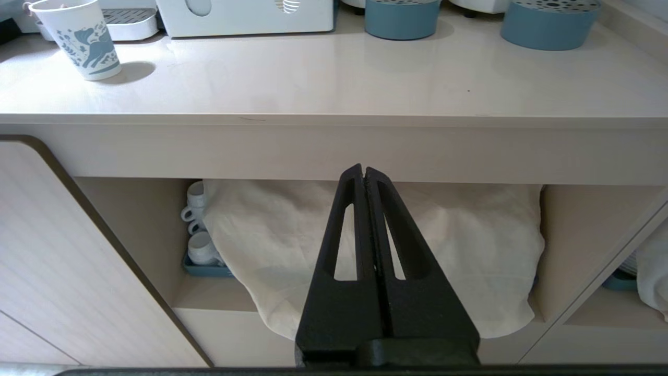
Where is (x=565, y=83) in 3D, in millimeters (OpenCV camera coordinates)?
(285, -128, 417)

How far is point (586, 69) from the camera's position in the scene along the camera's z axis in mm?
442

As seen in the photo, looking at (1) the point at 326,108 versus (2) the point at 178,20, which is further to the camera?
(2) the point at 178,20

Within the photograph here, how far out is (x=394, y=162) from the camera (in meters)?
0.421

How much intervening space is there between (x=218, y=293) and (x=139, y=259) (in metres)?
0.195

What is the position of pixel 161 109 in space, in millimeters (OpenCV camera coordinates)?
(-205, -91, 401)

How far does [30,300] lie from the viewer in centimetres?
72.4

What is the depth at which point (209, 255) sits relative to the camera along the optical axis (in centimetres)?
76.3

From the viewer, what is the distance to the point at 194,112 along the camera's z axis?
1.289ft

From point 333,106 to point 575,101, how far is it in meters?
0.276

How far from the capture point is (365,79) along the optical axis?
440mm

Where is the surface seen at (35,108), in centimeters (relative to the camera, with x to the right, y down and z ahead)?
(-37.0, -9.7, 41.7)

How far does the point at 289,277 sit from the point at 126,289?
0.322 metres

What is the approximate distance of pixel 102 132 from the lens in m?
0.423

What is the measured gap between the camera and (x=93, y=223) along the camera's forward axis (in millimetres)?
537

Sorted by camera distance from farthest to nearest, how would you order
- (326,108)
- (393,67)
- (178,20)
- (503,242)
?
(503,242), (178,20), (393,67), (326,108)

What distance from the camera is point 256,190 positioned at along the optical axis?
72.0 cm

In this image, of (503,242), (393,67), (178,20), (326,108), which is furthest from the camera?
(503,242)

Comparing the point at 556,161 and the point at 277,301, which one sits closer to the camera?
the point at 556,161

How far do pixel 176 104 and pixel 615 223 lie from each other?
649mm

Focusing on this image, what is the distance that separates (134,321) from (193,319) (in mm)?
130

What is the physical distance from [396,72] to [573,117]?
0.211m

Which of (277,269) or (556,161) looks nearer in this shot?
(556,161)
